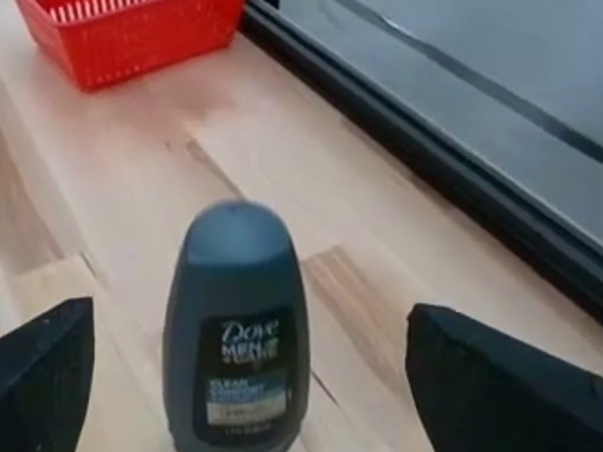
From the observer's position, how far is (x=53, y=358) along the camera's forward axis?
77mm

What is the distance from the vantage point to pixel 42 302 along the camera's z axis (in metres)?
0.257

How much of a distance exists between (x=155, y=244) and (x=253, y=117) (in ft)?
0.408

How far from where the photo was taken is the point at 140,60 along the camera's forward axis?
390 millimetres

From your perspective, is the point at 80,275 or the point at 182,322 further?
the point at 80,275

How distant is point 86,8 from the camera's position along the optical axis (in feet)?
1.422

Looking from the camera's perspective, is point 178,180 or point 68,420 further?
point 178,180

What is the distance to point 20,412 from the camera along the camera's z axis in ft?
0.219

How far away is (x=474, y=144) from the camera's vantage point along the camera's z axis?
1.891m

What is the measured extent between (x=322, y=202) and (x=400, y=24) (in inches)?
89.33

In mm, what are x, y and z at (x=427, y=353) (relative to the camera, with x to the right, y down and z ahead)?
(20, 21, 101)

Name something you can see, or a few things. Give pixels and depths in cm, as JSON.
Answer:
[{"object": "upright Dove bottle", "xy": [235, 338], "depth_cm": 15.6}]

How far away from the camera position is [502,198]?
316 mm

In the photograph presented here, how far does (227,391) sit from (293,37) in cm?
31.8

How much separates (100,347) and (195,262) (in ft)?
0.396

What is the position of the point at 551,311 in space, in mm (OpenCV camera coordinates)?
(110, 39, 290)

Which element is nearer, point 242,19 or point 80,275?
point 80,275

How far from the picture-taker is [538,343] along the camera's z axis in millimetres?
277
